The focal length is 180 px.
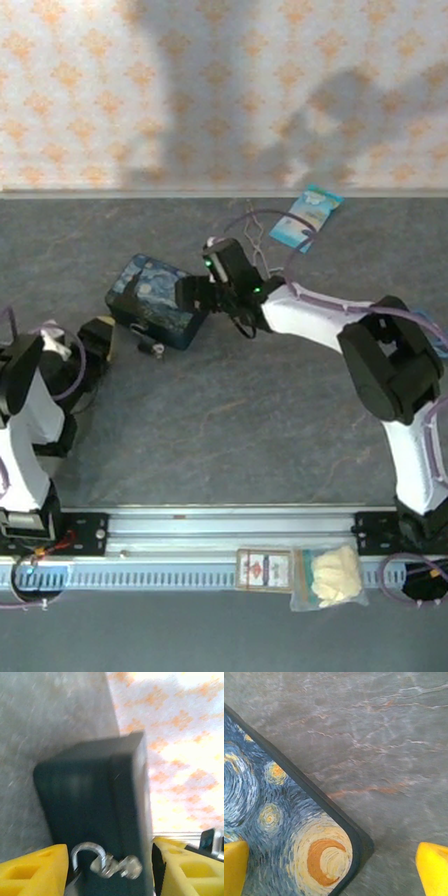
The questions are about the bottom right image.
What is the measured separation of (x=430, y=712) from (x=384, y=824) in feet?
0.363

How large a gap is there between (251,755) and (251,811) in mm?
35

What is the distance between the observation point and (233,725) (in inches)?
4.88

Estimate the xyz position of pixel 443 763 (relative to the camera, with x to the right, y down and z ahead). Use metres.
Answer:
(0.089, -0.017, 0.151)

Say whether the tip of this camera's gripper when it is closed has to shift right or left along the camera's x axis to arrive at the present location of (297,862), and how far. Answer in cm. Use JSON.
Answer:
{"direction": "left", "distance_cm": 1.9}

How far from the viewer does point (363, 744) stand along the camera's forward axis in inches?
6.96

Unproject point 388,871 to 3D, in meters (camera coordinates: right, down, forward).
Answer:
(0.040, 0.067, 0.140)

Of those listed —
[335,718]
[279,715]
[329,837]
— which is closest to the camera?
[329,837]

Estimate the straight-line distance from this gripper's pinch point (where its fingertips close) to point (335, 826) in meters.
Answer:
0.013

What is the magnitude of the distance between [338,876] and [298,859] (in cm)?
2.2

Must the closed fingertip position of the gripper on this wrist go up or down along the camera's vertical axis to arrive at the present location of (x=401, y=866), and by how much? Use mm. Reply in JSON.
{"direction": "down", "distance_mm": 28}

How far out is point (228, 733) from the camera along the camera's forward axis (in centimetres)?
12.3

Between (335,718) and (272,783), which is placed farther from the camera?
(335,718)

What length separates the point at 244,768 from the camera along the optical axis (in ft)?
0.371

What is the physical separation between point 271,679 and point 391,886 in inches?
10.92

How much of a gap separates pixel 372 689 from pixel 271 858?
0.185 meters

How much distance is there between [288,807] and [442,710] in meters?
0.159

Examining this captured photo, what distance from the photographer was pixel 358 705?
0.630 ft

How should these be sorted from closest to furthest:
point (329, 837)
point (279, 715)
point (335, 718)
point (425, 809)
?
1. point (329, 837)
2. point (425, 809)
3. point (335, 718)
4. point (279, 715)

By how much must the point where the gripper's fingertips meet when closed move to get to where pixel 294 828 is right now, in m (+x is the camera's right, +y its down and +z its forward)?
(-0.021, -0.010, 0.005)

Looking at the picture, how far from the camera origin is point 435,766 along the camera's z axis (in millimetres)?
152

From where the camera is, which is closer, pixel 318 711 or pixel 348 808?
pixel 348 808

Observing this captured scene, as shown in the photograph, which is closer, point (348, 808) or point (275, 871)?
point (275, 871)

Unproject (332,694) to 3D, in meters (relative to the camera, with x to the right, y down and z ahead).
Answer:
(-0.004, -0.103, 0.206)

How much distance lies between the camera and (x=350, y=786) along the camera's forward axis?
16.8cm

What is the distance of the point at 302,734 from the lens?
0.202 m

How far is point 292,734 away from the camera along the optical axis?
0.677 ft
